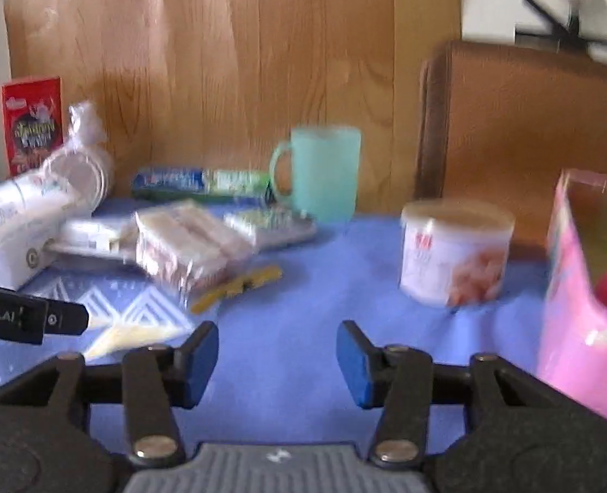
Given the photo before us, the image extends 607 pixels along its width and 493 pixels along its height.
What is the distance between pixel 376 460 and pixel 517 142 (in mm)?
499

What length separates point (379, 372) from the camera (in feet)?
0.306

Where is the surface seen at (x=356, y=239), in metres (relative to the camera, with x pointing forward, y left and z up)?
(0.394, -0.052, 0.007)

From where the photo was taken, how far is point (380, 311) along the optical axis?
26.6 cm

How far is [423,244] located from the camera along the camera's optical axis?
0.268 meters

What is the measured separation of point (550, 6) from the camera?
0.403 meters

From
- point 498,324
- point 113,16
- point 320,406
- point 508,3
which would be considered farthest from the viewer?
point 113,16

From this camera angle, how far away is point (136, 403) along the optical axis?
0.225 feet

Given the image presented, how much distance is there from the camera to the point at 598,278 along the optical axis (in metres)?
0.290

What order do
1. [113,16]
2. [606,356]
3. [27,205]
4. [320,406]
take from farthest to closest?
1. [113,16]
2. [27,205]
3. [320,406]
4. [606,356]

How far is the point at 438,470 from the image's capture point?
52mm

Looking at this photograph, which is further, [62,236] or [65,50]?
[65,50]

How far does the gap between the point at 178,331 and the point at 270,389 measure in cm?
7.7

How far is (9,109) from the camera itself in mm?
428

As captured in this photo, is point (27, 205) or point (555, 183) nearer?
point (27, 205)

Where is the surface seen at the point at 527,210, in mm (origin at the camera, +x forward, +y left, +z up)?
(467, -289, 44)

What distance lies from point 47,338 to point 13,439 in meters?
0.206

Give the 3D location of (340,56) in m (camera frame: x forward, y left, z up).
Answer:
(0.491, -0.052, 0.247)

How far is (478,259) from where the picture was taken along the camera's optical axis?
0.836ft

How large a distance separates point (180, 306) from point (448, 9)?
18.53 inches

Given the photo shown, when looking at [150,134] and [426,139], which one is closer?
[426,139]

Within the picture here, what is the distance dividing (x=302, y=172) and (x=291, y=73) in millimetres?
160

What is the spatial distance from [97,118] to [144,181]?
112 mm
